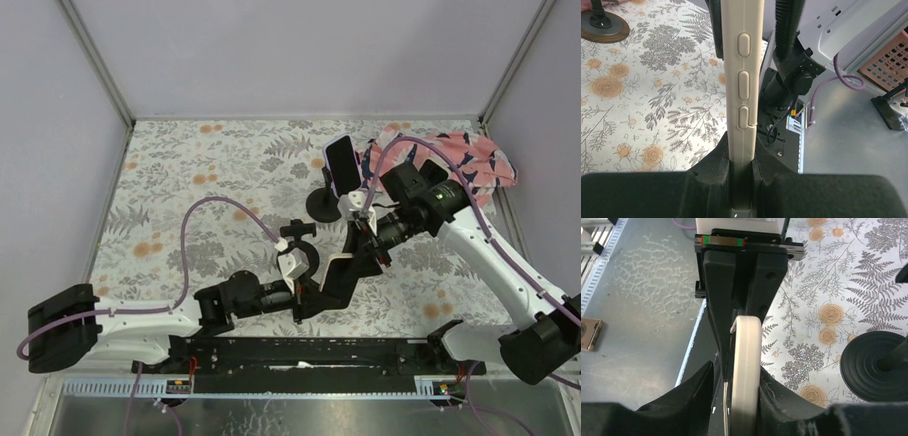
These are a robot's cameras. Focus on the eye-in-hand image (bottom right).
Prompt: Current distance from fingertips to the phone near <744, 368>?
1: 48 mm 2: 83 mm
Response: 1

